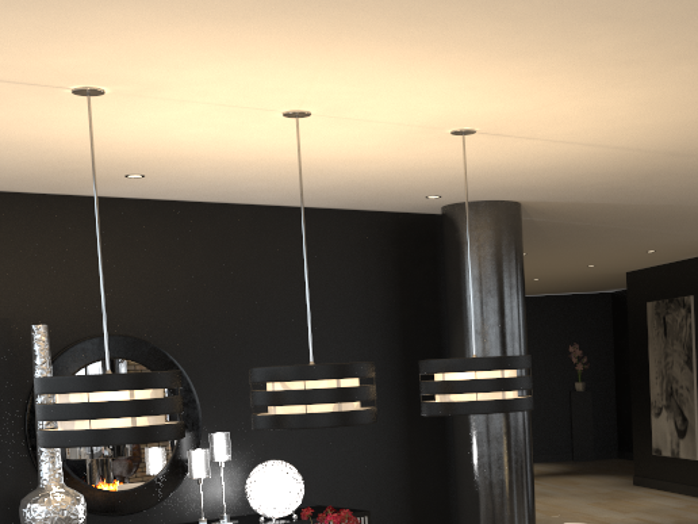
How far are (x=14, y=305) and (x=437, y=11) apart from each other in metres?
3.90

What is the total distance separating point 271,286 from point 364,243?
2.63 feet

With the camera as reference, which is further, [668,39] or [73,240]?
[73,240]

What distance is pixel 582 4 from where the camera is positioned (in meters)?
3.82

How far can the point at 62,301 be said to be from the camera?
710 centimetres

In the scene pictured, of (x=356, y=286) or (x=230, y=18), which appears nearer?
(x=230, y=18)

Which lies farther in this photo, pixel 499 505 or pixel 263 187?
pixel 499 505

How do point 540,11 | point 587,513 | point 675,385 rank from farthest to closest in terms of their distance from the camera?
point 675,385 → point 587,513 → point 540,11

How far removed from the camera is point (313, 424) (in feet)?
15.9

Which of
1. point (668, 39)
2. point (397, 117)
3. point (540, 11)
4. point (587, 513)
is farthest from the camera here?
point (587, 513)

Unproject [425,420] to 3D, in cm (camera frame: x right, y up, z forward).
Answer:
(54, -112, 843)

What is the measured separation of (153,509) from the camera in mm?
7242

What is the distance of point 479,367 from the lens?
17.6 feet

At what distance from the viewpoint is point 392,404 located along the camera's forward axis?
829 cm

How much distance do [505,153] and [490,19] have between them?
2.45 meters

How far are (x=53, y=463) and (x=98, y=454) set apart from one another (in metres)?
0.58

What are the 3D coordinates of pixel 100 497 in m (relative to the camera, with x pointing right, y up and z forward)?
(-1.45, -1.38, 7.05)

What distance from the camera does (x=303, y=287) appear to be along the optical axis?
26.2ft

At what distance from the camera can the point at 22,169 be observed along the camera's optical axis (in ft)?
20.9

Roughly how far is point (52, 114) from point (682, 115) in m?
2.75

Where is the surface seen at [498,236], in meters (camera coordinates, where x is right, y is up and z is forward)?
(1.00, 0.17, 8.08)

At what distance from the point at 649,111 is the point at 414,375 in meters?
3.45

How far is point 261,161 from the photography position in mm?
6367
